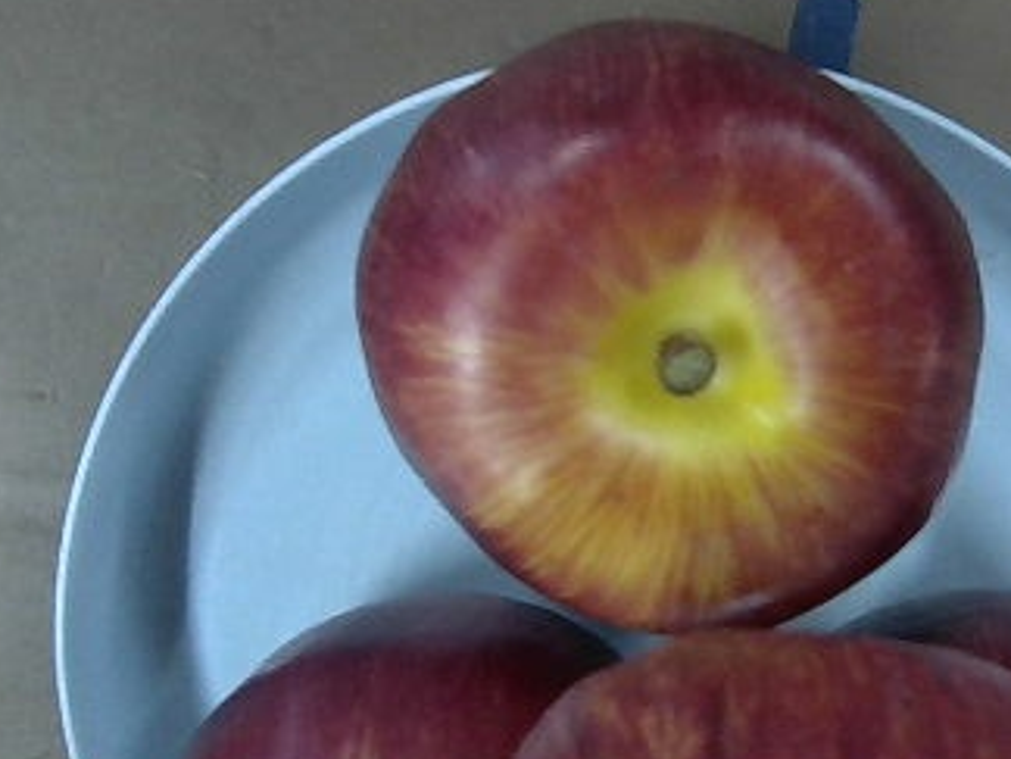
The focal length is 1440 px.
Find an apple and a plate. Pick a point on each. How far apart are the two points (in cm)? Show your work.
Apple: at (672, 292), depth: about 15.8 cm
Plate: at (244, 507), depth: about 23.1 cm
Gap across the image: about 7.5 cm
Depth gap = 23.1 - 15.8 = 7.3 cm
Straight-line distance = sqrt(gap across the image^2 + depth gap^2) = sqrt(7.5^2 + 7.3^2) = 10.5 cm
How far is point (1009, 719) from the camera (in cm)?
11.7
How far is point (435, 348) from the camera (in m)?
0.161
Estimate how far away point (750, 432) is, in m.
0.161
